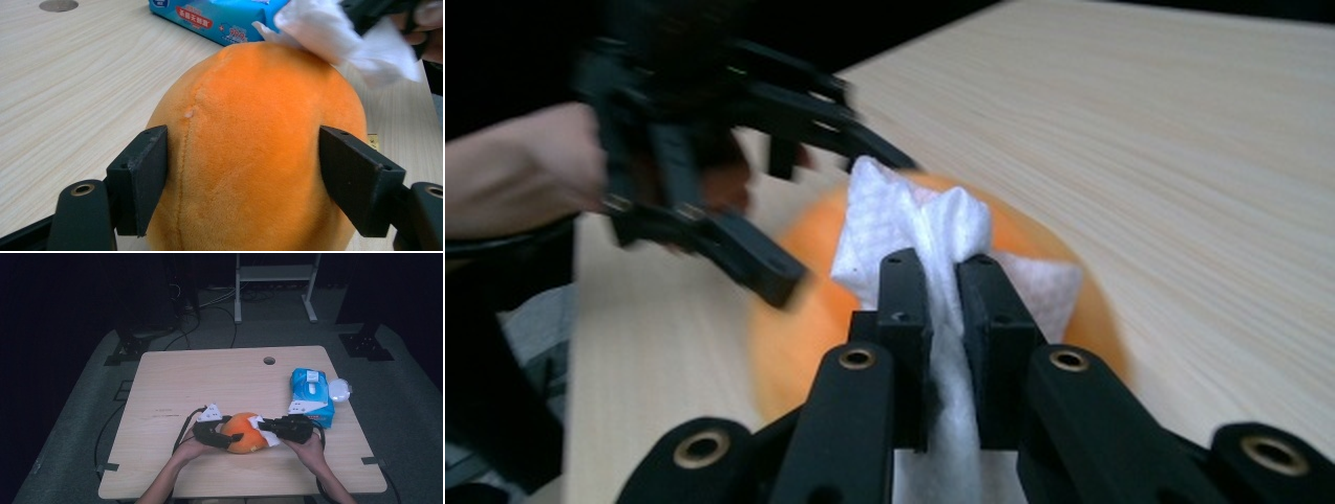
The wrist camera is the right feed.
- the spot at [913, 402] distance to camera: 7.7cm
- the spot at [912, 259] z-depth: 9.9cm
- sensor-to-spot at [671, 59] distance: 18.3cm
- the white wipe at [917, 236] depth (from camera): 11.7cm
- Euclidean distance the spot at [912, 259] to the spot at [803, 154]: 14.4cm
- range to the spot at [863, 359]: 7.0cm
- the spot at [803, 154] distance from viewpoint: 22.5cm
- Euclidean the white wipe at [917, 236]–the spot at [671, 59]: 13.8cm
